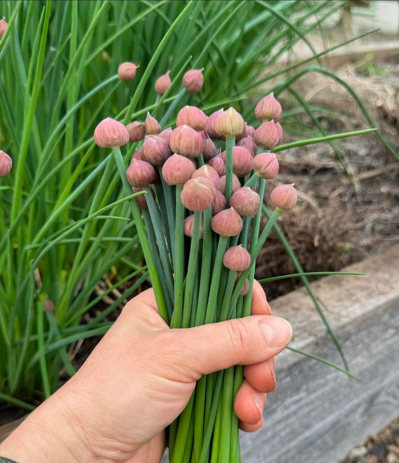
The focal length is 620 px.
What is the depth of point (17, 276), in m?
0.432
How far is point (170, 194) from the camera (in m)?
0.348
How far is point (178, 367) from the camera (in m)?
0.366
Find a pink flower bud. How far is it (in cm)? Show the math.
Location: (111, 133)
Endpoints: (94, 132), (128, 136)
Span in pixels = √((128 − 94)² + (136 − 132)²) = 34 px
Actual span ≈ 1.8 cm
Distance = focal length × actual span / span in pixels = 620 × 1.8 / 34 = 32.8 cm
